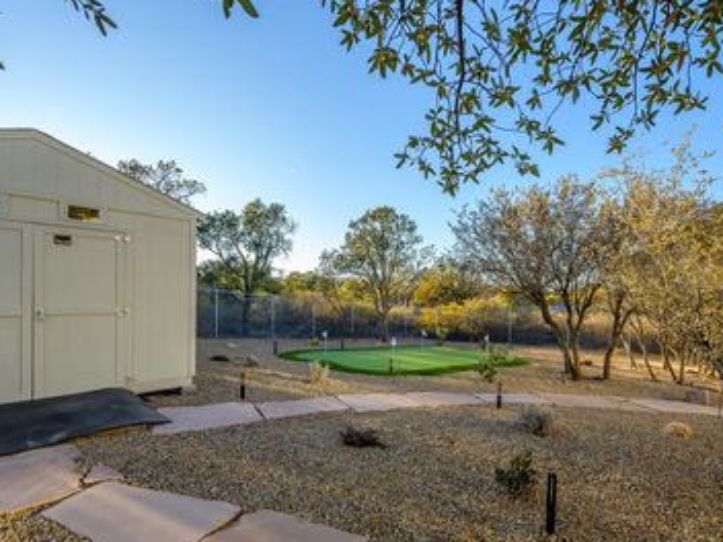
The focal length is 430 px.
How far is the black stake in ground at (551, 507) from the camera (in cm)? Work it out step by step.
Opposite edges: (551, 471), (550, 535)
Physical span: about 38.7 cm
Span in the image = sqrt((551 - 550)^2 + (535 - 471)^2) = 64 px
Distance = focal length * physical span / span in the image = 430 * 38.7 / 64 = 260.0 cm
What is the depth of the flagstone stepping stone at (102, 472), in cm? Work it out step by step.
Opposite edges: (81, 479), (122, 474)
Physical span: about 29.8 cm
Span in the image = sqrt((122 - 81)^2 + (479 - 474)^2) = 41 px
Distance = focal length * physical span / span in the image = 430 * 29.8 / 41 = 312.5 cm
